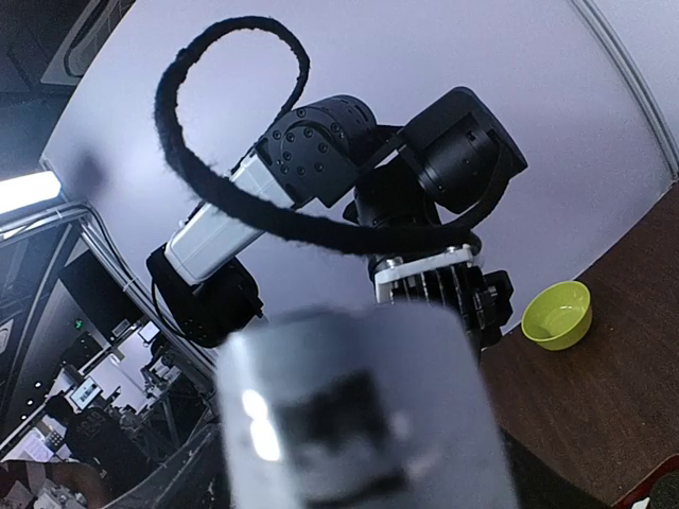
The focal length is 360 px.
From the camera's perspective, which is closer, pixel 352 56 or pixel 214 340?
pixel 214 340

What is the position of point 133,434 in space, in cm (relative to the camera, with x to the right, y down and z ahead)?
(-186.6, 160.9, 251.3)

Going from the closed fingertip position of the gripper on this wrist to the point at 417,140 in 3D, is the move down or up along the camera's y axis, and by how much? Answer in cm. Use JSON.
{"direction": "up", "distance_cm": 12.4}

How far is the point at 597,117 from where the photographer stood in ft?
1.62

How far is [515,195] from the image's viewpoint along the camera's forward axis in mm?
558

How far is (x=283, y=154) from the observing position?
0.769 ft

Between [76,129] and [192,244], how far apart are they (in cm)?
54.8

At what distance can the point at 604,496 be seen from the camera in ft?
0.77

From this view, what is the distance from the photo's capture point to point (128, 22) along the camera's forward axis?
0.50 m

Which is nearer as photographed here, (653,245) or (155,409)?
(653,245)

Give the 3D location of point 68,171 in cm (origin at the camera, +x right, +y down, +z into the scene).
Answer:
(-60.2, -17.5, 61.1)

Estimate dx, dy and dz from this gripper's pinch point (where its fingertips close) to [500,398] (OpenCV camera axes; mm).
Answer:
(227, 161, 375)

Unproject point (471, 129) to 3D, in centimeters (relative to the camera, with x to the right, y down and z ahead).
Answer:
(7.5, -7.2, 19.7)

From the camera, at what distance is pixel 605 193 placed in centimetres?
53.3

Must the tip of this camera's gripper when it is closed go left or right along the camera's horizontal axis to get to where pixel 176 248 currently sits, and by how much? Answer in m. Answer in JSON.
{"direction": "left", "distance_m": 0.169}

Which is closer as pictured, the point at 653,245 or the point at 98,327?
the point at 653,245

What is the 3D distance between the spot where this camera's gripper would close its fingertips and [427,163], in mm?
173

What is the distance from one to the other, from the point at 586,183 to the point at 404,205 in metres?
0.50

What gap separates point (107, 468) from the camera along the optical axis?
6.109ft

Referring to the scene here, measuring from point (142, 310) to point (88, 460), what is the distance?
2.20 m

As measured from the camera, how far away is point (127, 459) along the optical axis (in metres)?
2.08

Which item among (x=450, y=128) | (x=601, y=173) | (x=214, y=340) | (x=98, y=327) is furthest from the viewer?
(x=98, y=327)

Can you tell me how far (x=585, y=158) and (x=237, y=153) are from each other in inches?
23.92

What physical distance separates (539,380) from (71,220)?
0.89m

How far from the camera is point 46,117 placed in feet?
5.79

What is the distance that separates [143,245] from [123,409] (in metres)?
2.98

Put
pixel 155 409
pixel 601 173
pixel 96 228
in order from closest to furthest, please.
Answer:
pixel 601 173 → pixel 96 228 → pixel 155 409
